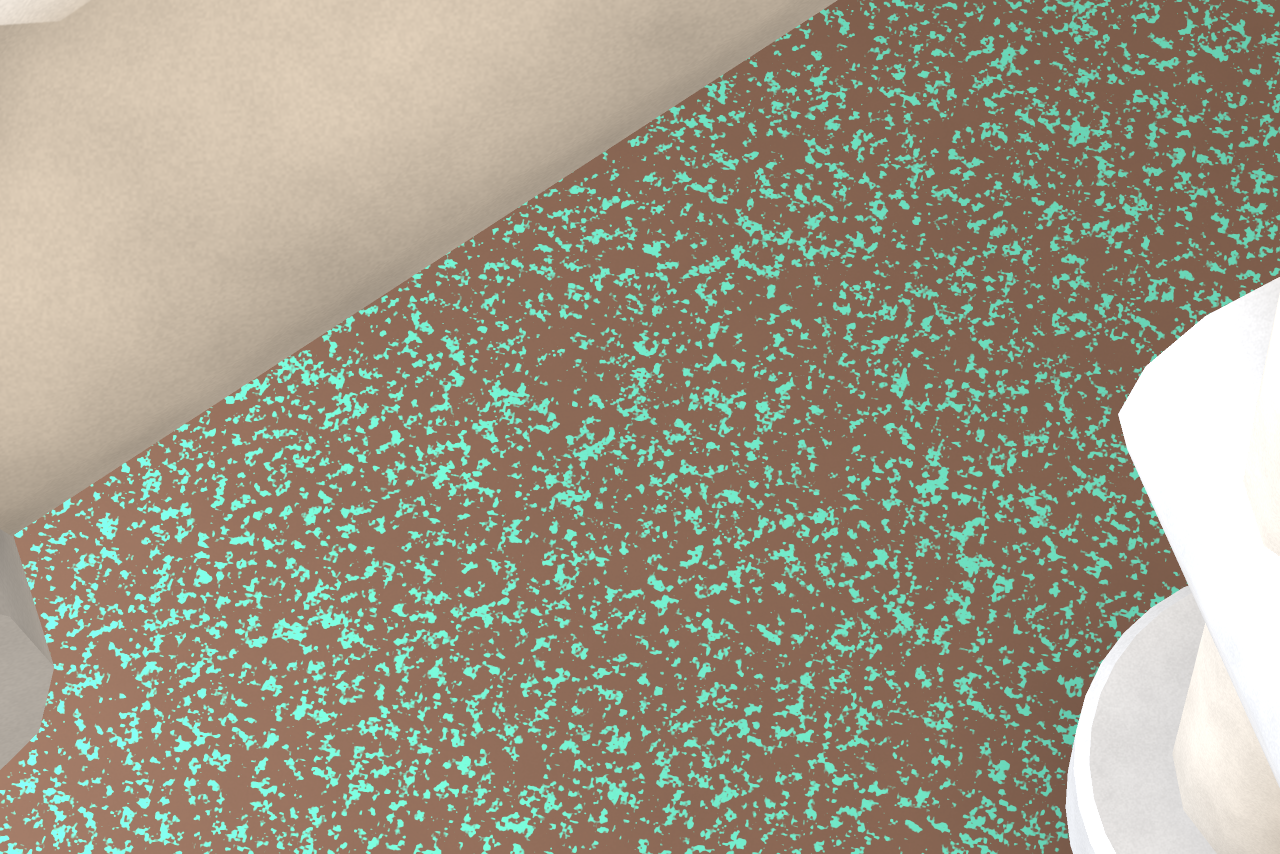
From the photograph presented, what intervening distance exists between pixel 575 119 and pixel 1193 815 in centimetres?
57.8

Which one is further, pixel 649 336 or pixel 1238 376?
pixel 649 336

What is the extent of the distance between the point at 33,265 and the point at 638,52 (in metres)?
0.10

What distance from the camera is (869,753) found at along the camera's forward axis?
1.29 metres

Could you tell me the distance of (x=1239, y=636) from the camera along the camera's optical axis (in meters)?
1.11

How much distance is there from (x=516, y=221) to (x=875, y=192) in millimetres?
111

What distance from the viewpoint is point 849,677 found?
4.288 feet

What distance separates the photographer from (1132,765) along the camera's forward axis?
1255 mm

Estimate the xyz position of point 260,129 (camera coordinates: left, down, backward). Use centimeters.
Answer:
(5.9, -4.6, -69.9)

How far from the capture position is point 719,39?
71.0cm

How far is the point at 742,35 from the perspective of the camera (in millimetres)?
713

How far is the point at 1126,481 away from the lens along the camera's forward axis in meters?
1.34

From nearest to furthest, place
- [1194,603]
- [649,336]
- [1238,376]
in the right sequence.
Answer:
[1238,376]
[1194,603]
[649,336]

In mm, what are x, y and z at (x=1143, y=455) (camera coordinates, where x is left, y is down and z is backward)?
(-127, 7, -1139)

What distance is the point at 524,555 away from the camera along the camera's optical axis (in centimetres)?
132.6

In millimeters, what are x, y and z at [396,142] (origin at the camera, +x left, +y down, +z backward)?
(38, -44, -703)

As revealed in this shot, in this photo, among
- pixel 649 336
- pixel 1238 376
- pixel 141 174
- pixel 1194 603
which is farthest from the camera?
pixel 649 336

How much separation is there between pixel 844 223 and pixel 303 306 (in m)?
0.67

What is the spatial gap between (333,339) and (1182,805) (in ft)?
0.98

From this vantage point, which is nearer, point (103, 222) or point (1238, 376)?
point (103, 222)

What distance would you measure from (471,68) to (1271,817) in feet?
1.85

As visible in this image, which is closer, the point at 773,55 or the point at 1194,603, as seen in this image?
the point at 1194,603

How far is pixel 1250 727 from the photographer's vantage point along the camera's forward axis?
3.843 ft
